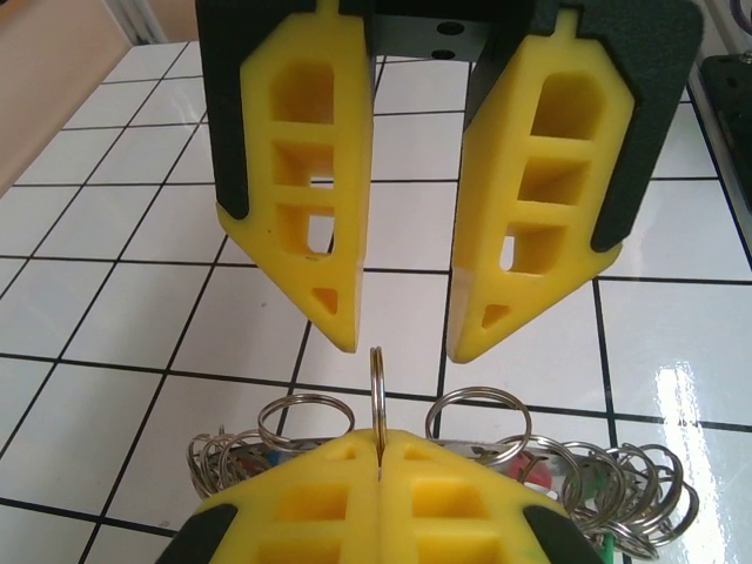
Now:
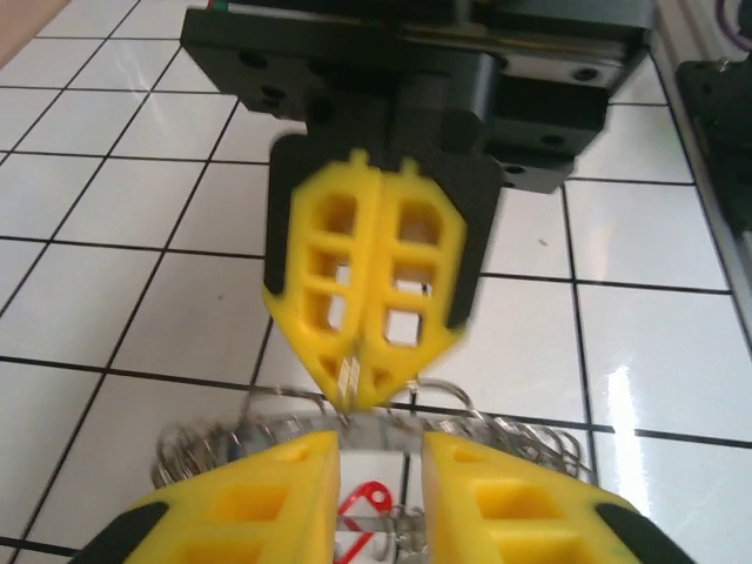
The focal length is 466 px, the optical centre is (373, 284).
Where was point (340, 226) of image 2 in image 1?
moved
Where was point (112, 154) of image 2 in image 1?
[167, 182]
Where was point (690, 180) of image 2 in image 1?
[715, 174]
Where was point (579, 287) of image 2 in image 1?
[600, 282]
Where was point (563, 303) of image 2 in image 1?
[583, 299]
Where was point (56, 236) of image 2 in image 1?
[122, 256]
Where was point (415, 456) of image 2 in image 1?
hidden
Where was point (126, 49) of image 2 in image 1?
[178, 87]
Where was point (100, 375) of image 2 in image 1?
[161, 376]
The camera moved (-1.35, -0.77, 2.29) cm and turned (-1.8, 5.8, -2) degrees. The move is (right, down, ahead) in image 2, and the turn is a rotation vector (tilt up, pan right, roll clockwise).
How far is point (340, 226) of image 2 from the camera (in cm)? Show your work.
Match in image 1: it moved, so can't triangulate
Depth by eye ≈ 11.8 cm
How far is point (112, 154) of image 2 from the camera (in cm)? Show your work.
Match in image 1: (167, 182)
Lens distortion: small
Without the rotation = (167, 182) rotated by (1.8, -5.8, 2) degrees = (110, 152)
Disparity in x = 110 - 112 = -2 px, too small to triangulate
Depth by eye ≈ 42.3 cm
